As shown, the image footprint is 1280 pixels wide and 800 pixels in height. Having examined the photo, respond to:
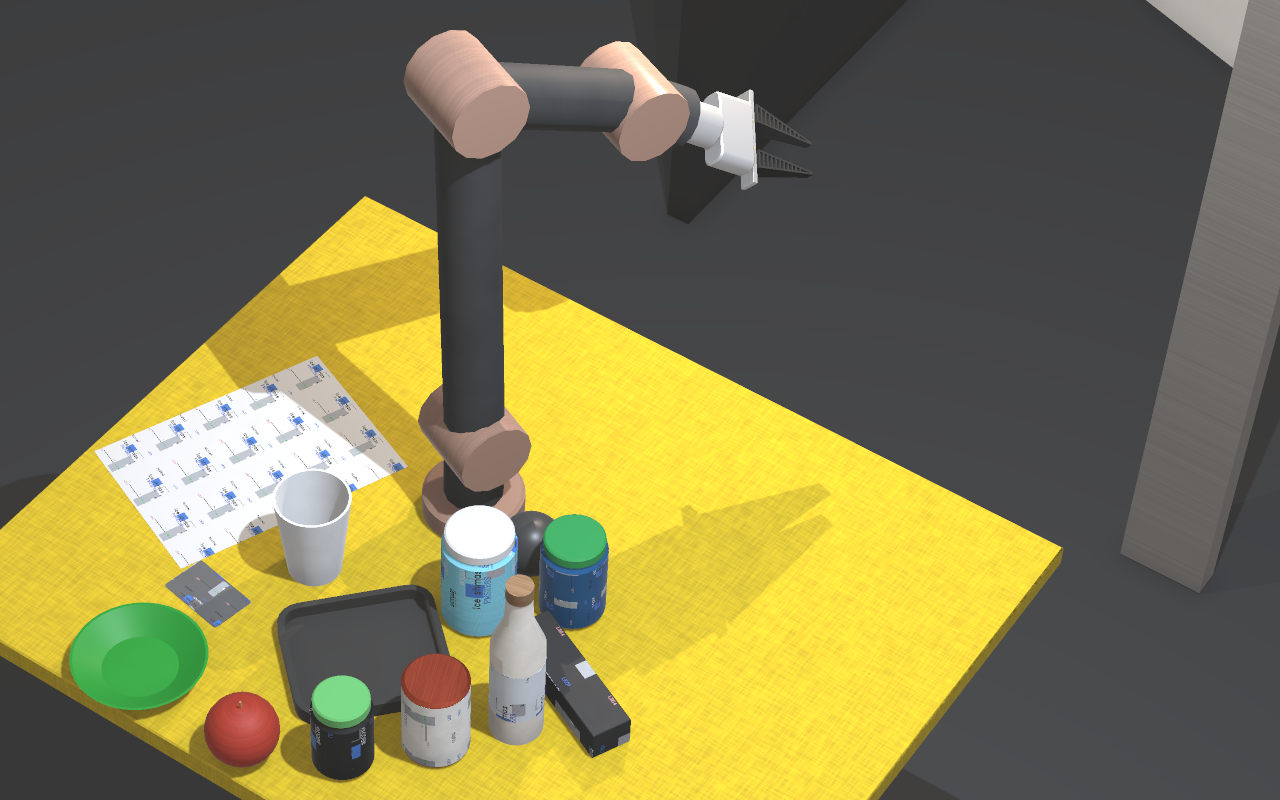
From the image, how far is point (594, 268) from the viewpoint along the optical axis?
5311 mm

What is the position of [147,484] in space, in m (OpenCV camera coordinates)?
(-0.566, 0.097, 3.750)

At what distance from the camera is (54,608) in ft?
11.871

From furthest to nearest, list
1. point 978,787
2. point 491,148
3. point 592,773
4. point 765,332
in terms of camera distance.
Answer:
point 765,332 > point 978,787 > point 592,773 > point 491,148

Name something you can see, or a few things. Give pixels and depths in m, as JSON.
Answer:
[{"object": "tray", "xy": [359, 642], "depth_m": 3.601}, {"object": "jar", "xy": [573, 570], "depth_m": 3.557}]

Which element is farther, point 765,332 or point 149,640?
point 765,332

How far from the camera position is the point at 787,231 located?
5392mm

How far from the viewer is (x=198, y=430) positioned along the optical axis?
3812 millimetres

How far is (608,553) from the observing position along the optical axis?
3.581m

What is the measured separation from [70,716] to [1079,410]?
164.2cm

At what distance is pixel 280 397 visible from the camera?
3854 mm

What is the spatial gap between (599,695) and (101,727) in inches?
52.23

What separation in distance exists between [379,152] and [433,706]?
2205mm

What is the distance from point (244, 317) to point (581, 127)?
27.30 inches

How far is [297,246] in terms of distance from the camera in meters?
5.315

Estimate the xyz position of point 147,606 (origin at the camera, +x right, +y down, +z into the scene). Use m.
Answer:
(-0.543, 0.228, 3.598)

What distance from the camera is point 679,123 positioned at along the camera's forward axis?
138.26 inches

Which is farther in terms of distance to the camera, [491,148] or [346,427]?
[346,427]
